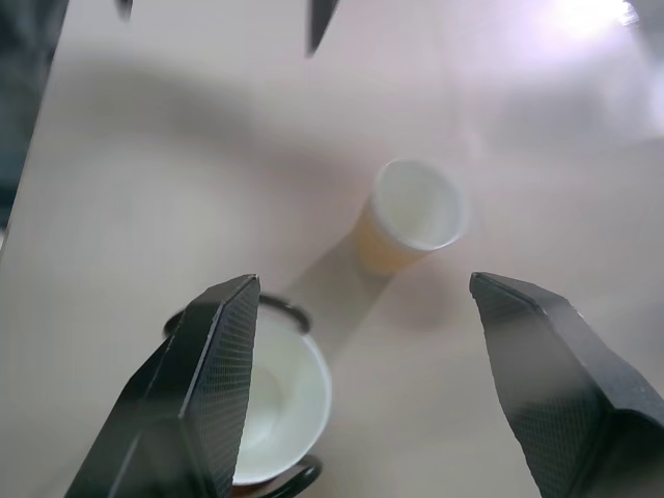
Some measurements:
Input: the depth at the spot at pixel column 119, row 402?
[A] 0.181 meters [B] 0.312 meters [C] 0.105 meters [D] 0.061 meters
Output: [D] 0.061 meters
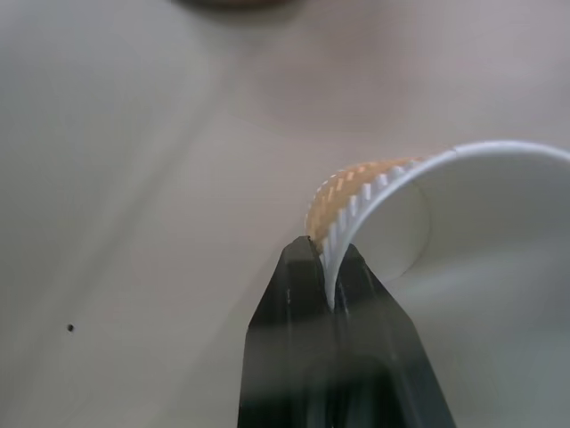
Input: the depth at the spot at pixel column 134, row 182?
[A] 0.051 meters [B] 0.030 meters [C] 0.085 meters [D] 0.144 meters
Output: [D] 0.144 meters
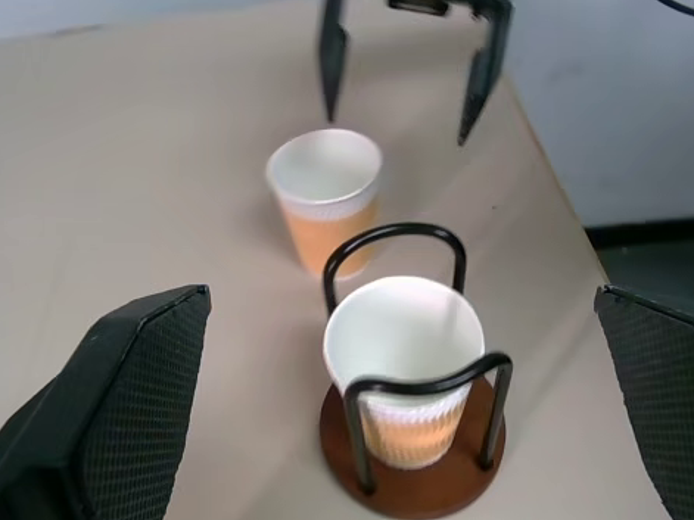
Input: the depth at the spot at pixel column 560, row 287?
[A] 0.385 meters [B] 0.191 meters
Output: [A] 0.385 meters
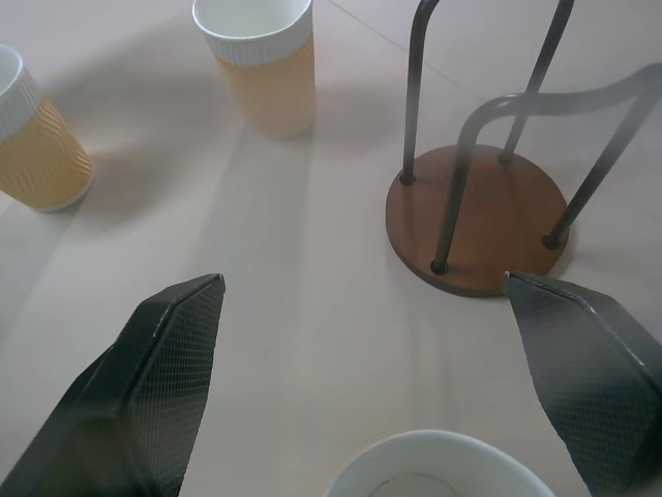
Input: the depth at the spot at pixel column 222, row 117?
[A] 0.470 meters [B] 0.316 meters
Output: [B] 0.316 meters
